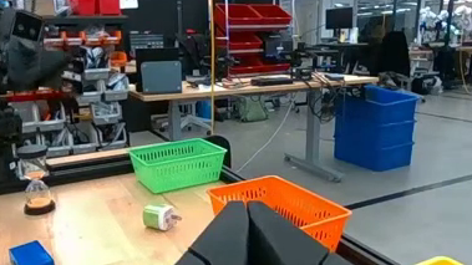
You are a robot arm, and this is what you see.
**Question:** If you wanted to hide one of these under the other, which would go underneath, the dark blue block located at x=30, y=256 or the green tray located at x=176, y=164?
**Answer:** The dark blue block.

**Question:** Which half of the photo would a careless crop have to discard to lose the dark blue block located at x=30, y=256, right or left?
**Answer:** Left.

